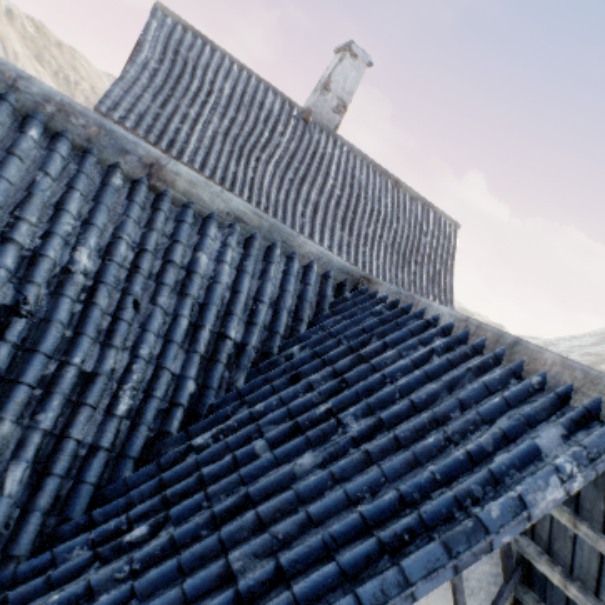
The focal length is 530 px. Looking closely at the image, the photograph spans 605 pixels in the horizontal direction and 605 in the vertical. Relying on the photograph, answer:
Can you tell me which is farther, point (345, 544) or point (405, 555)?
point (345, 544)

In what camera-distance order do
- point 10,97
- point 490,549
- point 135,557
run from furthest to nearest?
point 10,97 → point 135,557 → point 490,549

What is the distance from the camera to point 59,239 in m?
3.64

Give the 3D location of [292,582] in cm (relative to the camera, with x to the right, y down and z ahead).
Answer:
(-3, 114, 217)

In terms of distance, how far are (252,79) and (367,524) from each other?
1338 cm

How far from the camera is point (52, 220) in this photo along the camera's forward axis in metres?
3.68

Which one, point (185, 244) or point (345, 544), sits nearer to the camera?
point (345, 544)

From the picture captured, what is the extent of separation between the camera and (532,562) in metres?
3.15

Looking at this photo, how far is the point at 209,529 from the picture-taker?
2.66 metres

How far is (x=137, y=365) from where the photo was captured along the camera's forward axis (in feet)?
11.8

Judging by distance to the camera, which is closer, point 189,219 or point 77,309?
point 77,309

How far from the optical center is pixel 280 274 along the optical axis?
4.57 metres

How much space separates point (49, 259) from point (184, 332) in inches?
36.7

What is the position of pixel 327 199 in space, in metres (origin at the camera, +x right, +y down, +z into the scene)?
(0.72, -2.67, 13.97)

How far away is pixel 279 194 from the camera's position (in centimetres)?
1281

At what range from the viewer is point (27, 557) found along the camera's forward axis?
297 centimetres

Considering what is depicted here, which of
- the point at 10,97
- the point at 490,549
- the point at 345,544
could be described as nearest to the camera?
the point at 490,549

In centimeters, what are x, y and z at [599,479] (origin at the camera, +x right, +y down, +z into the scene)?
(153, 91, 254)

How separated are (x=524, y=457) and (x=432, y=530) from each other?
0.54 m

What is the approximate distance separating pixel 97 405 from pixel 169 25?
1199 centimetres

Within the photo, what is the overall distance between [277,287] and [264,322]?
0.37 metres

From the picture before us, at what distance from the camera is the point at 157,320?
3781 millimetres

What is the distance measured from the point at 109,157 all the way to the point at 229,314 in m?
1.40
